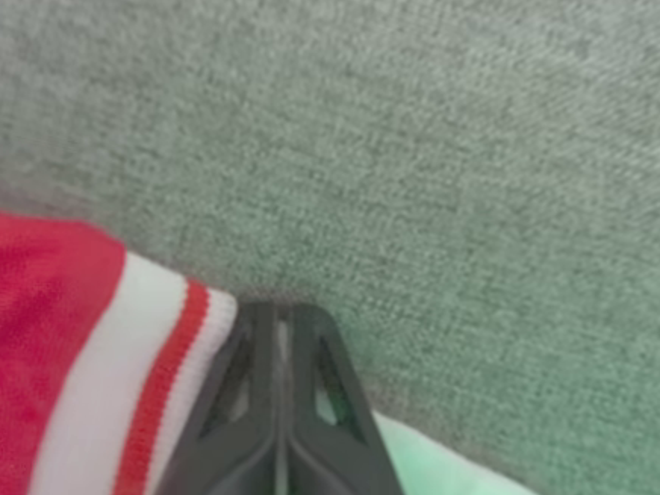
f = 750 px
Checking: how far is point [548, 226] from my camera right now, in cm? Number only.
8.8
How far back from the lens is point [659, 230], in cm? Number only.
9.1
For this image, determine the depth of point [575, 102]. (in cm) Number only.
8.8
What's the spatial distance between point [659, 230] and point [651, 112], in cm? Number only.
1.4
Point [309, 84]: more than 20 cm from the lens or not? True or false?
false
Give the depth of point [651, 112] relative to the camera. (in cm) Number only.
9.0
